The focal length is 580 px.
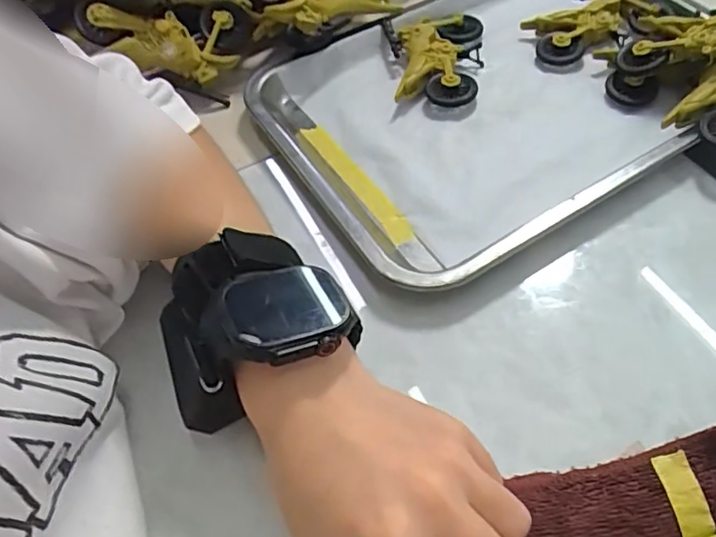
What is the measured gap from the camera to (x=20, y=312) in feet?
0.965

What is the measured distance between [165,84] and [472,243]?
7.37 inches

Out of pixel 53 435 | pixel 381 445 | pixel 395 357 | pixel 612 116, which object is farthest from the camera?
pixel 612 116

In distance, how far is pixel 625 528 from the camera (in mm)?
226

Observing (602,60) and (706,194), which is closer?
(706,194)

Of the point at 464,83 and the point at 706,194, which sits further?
the point at 464,83

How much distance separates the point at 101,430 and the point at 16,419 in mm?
62

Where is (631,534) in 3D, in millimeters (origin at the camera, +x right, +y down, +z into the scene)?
(117, 114, 224)

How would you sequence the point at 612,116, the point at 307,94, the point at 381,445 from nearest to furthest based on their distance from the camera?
1. the point at 381,445
2. the point at 612,116
3. the point at 307,94

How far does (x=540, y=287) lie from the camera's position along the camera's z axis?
1.080 ft

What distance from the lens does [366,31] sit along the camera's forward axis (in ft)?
1.577

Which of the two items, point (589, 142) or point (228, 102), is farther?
point (228, 102)

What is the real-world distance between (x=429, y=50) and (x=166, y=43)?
0.638 ft

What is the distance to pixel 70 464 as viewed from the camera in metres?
0.269

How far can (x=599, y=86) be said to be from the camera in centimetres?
41.6

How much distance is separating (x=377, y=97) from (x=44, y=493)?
326mm

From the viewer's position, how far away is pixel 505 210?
35.8cm

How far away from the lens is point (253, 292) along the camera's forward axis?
9.91 inches

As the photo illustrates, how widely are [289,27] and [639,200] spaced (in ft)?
0.945

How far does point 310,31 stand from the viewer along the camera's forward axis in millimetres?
448

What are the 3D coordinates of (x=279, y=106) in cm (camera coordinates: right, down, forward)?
(-5.3, -11.9, 45.1)

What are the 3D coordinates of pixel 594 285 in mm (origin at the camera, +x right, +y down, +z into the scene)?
(141, 10, 323)

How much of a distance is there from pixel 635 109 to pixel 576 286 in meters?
0.163
